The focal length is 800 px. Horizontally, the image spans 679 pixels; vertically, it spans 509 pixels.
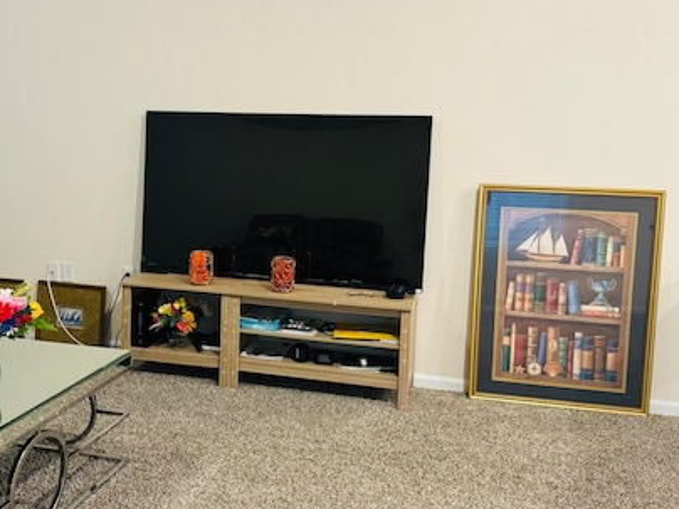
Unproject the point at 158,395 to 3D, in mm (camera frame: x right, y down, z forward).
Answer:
(-827, 646, 3610)

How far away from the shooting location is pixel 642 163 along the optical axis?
3.65 metres

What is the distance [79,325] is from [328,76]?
73.4 inches

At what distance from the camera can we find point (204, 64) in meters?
3.95

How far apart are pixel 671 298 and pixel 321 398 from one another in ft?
5.31

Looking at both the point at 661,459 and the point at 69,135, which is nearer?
the point at 661,459

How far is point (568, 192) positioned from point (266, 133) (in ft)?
4.69

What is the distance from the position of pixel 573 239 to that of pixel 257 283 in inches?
58.0

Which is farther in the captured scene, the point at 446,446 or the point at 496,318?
the point at 496,318

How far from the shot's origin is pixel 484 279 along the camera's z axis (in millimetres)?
3791

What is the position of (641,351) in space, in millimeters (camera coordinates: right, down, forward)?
(1331, 430, 3691)

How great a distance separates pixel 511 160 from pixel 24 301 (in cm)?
232

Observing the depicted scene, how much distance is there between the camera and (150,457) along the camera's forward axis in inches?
115

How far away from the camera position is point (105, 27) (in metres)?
4.02

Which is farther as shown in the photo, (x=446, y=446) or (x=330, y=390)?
(x=330, y=390)

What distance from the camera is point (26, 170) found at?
4.20 metres

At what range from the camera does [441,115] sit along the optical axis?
3.77 meters

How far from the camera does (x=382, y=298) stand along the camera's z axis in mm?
3698

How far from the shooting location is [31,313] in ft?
7.69

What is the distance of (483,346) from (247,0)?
6.62 feet

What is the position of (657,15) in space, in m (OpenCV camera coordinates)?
(1.38, -1.04, 3.56)
